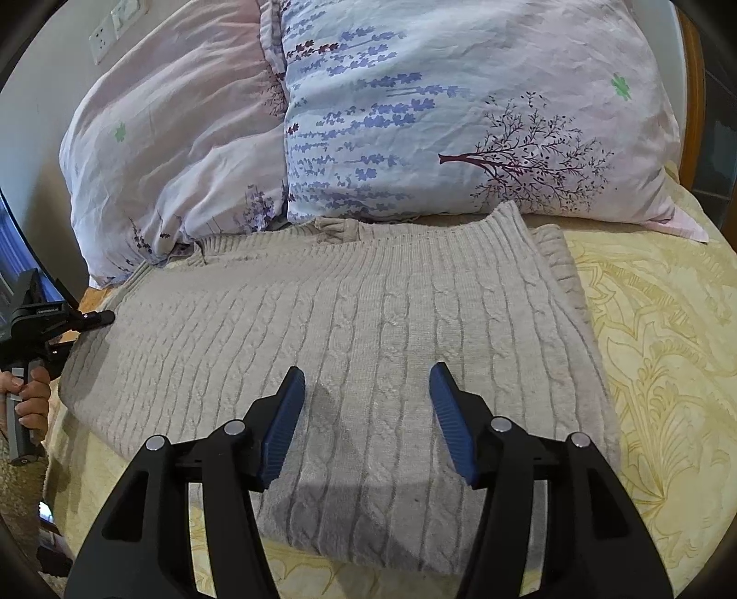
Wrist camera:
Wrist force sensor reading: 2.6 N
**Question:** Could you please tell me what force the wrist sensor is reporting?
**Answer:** The wrist sensor is reporting a force of 2.6 N.

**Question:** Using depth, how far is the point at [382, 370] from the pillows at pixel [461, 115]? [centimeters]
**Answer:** 18 cm

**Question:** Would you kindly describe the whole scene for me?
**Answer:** A light beige cable-knit item is spread over a pale yellow patterned surface, with two printed pillows propped up behind it. Black jaws with blue tips reach in from the bottom of the photo. At the left edge, a hand grips a black device that reaches toward the knit fabric.

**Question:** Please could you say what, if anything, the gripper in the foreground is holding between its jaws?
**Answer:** Nothing between its jaws.

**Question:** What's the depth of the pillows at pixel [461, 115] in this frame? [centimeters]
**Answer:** 16 cm

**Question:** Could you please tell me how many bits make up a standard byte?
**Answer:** Eight bits.

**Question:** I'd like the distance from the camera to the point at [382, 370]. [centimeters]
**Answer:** 13 cm

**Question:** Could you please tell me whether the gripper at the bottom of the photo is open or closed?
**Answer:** It is open.

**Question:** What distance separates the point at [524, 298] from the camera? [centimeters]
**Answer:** 14 cm

